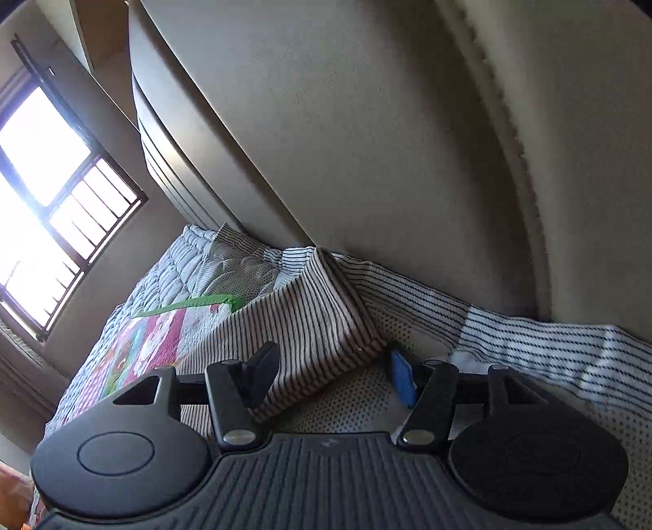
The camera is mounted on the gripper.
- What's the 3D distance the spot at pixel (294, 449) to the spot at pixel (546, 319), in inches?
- 4.5 inches
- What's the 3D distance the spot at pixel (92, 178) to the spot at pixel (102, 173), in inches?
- 3.6 inches
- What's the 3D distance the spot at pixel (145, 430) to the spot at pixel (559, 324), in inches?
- 5.5 inches
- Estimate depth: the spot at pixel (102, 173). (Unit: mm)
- 1589 millimeters
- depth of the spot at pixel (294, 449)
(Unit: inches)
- 2.1 inches
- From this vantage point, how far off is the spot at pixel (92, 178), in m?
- 1.565 meters
